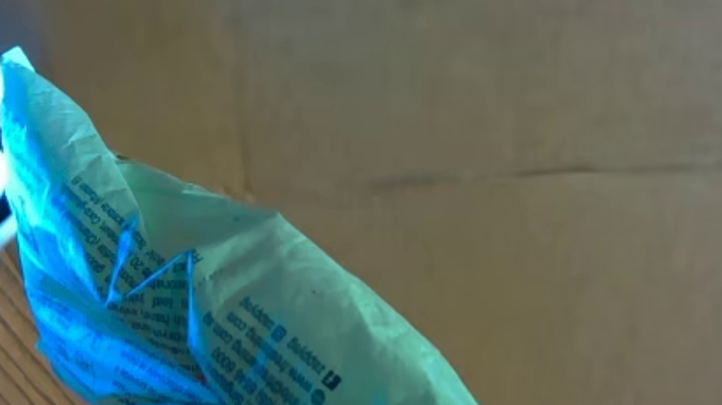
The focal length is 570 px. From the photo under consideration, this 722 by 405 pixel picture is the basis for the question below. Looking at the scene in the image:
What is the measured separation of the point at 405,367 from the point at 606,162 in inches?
6.58

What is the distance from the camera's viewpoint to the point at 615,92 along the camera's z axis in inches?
7.88

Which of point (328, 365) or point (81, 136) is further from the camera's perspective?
point (81, 136)

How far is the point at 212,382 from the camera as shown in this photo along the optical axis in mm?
75

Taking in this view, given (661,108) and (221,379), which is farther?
(661,108)

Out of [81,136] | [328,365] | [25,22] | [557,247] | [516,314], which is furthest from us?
[516,314]

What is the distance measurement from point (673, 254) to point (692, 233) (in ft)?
0.038

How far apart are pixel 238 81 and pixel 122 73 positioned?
4.6cm

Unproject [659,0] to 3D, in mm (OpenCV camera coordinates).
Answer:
(89, -60, 183)

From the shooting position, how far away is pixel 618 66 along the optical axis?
0.195 metres

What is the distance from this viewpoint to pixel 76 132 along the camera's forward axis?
9.6cm

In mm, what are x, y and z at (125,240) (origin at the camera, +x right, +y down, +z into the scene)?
(-36, 6, 85)

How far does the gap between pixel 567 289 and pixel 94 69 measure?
21.2 centimetres

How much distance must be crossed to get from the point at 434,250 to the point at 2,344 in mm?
197

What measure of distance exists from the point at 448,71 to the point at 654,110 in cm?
7.0

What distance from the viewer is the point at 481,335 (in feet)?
0.887

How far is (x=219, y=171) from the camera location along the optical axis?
0.763 feet

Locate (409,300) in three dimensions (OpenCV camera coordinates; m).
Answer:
(0.022, 0.045, 0.263)

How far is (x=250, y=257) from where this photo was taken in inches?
3.19

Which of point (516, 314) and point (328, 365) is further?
point (516, 314)

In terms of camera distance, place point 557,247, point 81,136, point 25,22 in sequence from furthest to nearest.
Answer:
1. point 557,247
2. point 25,22
3. point 81,136

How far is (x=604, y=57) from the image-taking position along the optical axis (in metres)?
0.194

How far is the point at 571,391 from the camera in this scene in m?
0.286
